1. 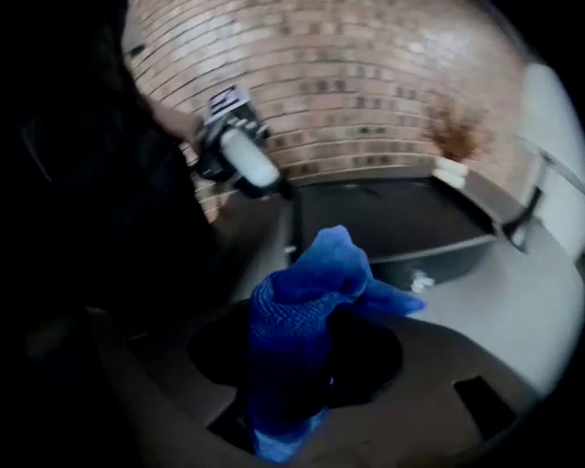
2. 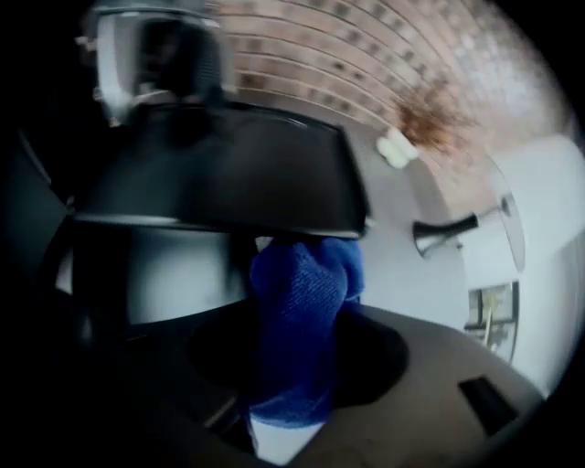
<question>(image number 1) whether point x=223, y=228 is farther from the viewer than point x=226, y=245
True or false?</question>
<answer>True</answer>
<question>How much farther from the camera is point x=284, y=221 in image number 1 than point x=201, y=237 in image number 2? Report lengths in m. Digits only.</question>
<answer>0.146</answer>
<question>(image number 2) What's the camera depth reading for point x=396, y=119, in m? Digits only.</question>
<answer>0.420</answer>
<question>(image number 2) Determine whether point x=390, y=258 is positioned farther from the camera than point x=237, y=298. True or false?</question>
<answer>True</answer>
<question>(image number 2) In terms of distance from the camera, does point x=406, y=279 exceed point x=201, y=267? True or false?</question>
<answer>True</answer>
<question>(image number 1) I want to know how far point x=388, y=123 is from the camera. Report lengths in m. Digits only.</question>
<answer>0.408</answer>
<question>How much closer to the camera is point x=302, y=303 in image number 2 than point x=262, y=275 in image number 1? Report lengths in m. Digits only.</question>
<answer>0.123</answer>
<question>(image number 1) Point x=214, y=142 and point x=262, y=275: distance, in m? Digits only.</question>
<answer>0.191</answer>
